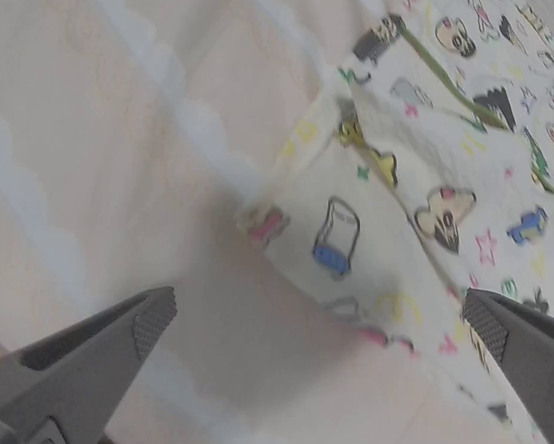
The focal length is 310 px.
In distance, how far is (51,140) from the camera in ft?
0.351

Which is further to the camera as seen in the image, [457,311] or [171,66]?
[457,311]

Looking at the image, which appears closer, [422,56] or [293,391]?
[293,391]

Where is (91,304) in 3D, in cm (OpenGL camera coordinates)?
(-7.0, -3.3, -11.1)

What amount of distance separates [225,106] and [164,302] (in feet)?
0.275

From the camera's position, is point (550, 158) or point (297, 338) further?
point (550, 158)

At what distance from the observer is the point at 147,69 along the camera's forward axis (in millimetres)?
119

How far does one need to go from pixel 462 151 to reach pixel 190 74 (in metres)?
0.137

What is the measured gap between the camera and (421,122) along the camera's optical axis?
0.419 feet

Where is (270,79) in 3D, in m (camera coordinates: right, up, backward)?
(-0.004, 0.068, -0.138)

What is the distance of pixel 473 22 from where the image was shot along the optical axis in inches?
7.87

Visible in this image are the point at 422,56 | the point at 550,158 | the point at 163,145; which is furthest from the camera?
the point at 550,158

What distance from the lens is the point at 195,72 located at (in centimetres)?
12.7

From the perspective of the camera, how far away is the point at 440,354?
154 millimetres

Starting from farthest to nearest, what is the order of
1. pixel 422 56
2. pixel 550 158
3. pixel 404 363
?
pixel 550 158 > pixel 422 56 > pixel 404 363

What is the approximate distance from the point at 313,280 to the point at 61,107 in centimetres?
12.8

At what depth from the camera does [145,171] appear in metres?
0.118

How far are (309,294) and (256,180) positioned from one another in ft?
0.177

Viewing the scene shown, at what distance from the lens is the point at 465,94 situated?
0.592ft

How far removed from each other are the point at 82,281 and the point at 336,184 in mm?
115

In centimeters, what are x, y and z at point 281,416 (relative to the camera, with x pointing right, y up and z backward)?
(0.0, -8.5, -12.8)

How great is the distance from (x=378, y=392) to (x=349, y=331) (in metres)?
0.037

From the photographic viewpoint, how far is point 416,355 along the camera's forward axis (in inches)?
5.88
